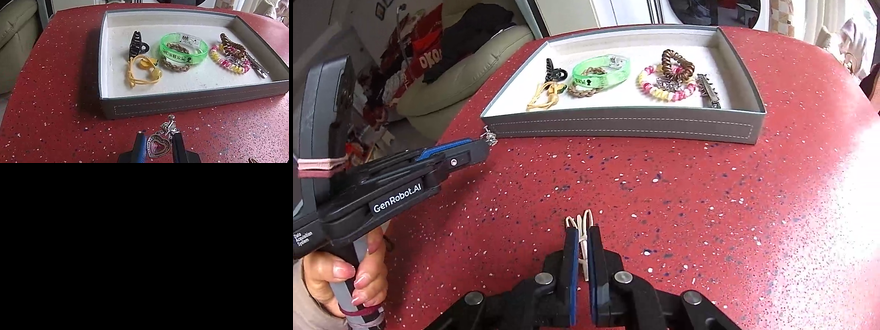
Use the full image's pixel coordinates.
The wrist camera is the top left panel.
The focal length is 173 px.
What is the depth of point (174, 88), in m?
0.22
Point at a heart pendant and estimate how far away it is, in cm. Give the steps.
Location: (158, 147)
Opposite edges: (148, 155), (175, 125)
Span in pixels = √((175 − 148)² + (155 − 125)²) = 40 px
Physical span ≈ 3.2 cm
Depth = focal length × physical span ÷ span in pixels = 173 × 3.2 ÷ 40 = 13.8 cm
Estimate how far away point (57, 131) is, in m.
0.17
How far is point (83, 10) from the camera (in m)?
0.37
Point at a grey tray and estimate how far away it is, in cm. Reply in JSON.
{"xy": [186, 101], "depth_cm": 18.4}
